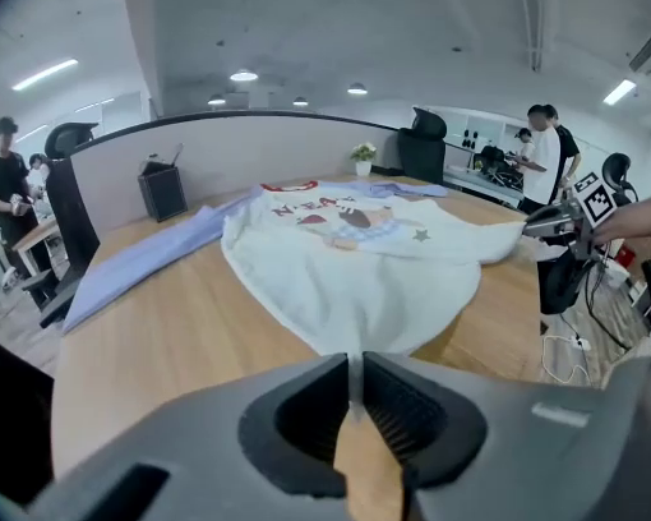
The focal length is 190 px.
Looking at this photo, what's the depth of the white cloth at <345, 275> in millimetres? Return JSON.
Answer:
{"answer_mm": 233}
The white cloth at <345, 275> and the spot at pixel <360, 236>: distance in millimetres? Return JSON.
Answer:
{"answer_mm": 104}
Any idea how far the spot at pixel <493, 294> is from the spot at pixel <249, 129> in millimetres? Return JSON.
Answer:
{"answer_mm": 761}
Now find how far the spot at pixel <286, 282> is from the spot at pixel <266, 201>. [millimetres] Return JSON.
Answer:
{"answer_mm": 317}
